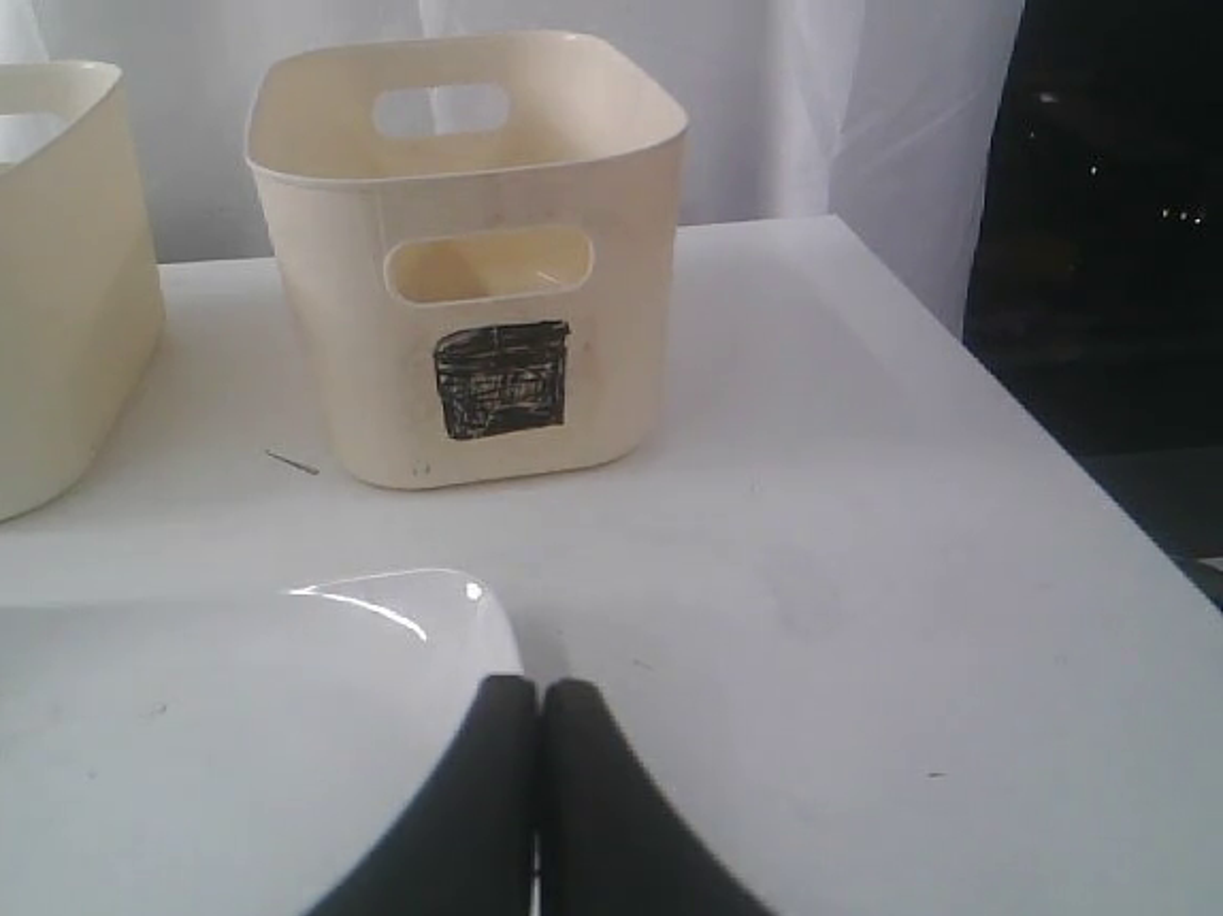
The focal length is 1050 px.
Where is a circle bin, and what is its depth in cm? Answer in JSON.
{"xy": [478, 275], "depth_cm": 61.1}
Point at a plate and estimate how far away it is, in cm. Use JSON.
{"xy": [111, 793], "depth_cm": 33.1}
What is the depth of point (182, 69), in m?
0.701
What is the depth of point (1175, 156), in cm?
170.9
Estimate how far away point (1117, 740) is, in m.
0.323
